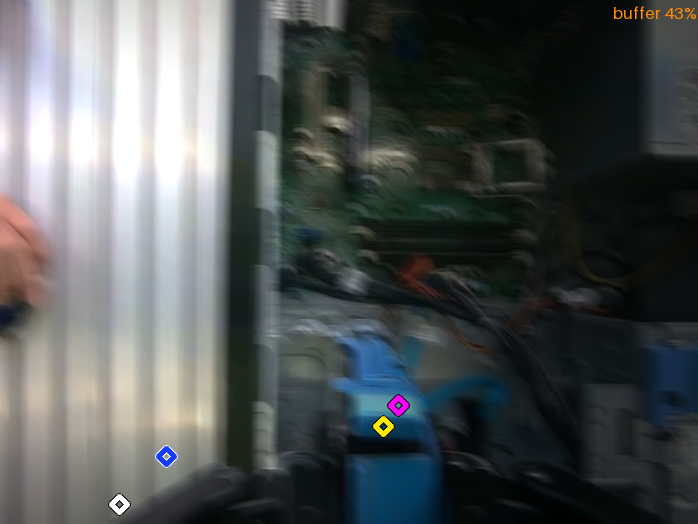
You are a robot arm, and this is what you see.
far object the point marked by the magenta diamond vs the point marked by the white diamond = The point marked by the white diamond
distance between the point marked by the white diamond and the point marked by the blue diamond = 6 centimetres
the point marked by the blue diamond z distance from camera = 40 centimetres
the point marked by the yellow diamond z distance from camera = 12 centimetres
